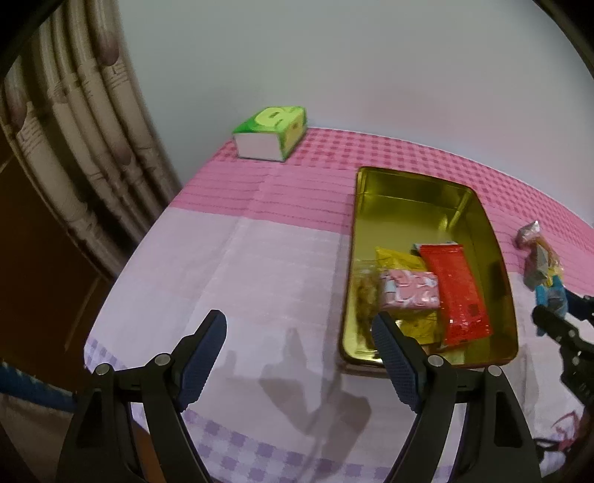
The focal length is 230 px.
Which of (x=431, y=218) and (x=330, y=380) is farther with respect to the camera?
(x=431, y=218)

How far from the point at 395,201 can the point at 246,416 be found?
0.313 m

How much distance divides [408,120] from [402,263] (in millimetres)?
354

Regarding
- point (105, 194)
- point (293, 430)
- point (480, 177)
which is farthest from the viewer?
point (105, 194)

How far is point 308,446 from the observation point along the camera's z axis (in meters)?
0.139

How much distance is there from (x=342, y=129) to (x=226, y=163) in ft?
0.847

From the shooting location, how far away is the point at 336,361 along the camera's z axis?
0.607ft

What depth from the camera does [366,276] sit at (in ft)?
0.708

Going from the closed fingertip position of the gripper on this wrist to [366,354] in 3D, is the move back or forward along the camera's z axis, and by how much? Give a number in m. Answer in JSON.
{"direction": "forward", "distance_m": 0.052}

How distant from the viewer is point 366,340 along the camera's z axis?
0.622ft

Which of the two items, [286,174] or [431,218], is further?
[286,174]

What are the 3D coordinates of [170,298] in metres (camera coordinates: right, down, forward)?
(-0.148, 0.055, 0.234)

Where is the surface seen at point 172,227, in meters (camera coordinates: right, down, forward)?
(-0.187, -0.035, 0.304)

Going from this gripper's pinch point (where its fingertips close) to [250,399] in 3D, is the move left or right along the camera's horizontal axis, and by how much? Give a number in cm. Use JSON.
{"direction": "left", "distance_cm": 4.2}

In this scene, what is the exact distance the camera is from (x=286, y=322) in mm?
212

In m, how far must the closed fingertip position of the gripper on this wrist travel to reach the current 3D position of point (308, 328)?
0.085

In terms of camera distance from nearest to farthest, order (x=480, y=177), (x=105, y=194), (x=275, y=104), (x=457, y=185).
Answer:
1. (x=457, y=185)
2. (x=480, y=177)
3. (x=275, y=104)
4. (x=105, y=194)

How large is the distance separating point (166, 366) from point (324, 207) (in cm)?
26.9

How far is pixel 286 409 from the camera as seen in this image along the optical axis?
16.1cm

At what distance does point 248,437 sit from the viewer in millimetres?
145

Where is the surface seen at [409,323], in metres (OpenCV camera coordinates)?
(0.095, 0.061, 0.170)

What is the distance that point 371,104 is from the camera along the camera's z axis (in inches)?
14.81

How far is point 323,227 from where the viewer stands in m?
0.279

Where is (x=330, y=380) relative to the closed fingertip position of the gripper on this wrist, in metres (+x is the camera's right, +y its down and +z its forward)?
(0.029, 0.077, 0.044)

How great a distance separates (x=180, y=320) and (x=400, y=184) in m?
0.318

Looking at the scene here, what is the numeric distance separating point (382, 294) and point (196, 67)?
0.618 meters

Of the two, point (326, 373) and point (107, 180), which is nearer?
point (326, 373)
